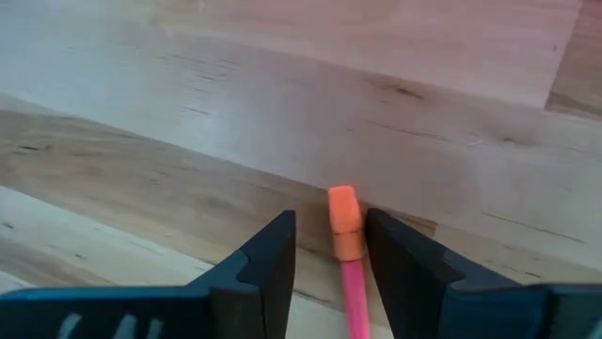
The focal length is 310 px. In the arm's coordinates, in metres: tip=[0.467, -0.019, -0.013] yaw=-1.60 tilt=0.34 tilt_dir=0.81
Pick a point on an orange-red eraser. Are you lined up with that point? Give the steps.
Orange-red eraser: pixel (345, 222)
Where the gripper would land: (336, 223)
Gap right in the image ~ 0.005 m
Gap up in the image ~ 0.004 m
Image right, in the arm's axes = (cos(yaw), sin(yaw)) = (cos(-1.60), sin(-1.60)) = (-0.029, -1.000)
Image up, in the arm's axes = (-sin(yaw), cos(yaw)) = (1.000, -0.029)
Move = gap right * image right + gap up * image up = 0.005 * (-0.029, -1.000) + 0.004 * (1.000, -0.029) = (0.004, -0.005) m
Target = tip + move = (0.467, -0.019) + (0.004, -0.005) = (0.471, -0.024) m
Distance to move = sqrt(0.004**2 + (-0.005)**2) = 0.006 m
Lined up (within 0.02 m)? 0.006 < 0.02, so yes
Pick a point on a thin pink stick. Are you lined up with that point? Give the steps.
Thin pink stick: pixel (352, 267)
Where the gripper would land: (336, 223)
Gap right in the image ~ 0.007 m
Gap up in the image ~ -0.011 m
Image right, in the arm's axes = (cos(yaw), sin(yaw)) = (cos(-1.60), sin(-1.60)) = (-0.029, -1.000)
Image up, in the arm's axes = (-sin(yaw), cos(yaw)) = (1.000, -0.029)
Move = gap right * image right + gap up * image up = 0.007 * (-0.029, -1.000) + (-0.011) * (1.000, -0.029) = (-0.011, -0.007) m
Target = tip + move = (0.467, -0.019) + (-0.011, -0.007) = (0.456, -0.026) m
Distance to move = sqrt((-0.011)**2 + (-0.007)**2) = 0.013 m
Lined up (within 0.02 m)? 0.013 < 0.02, so yes
